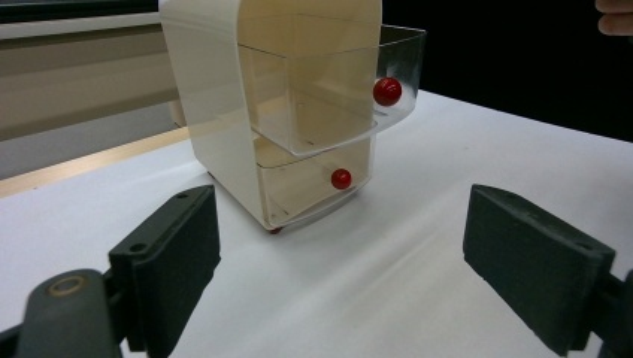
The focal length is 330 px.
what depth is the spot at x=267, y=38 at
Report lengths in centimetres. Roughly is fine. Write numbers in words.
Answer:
Thirty-five centimetres.
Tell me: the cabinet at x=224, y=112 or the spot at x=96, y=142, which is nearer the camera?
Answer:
The cabinet at x=224, y=112.
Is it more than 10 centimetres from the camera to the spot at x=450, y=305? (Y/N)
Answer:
Y.
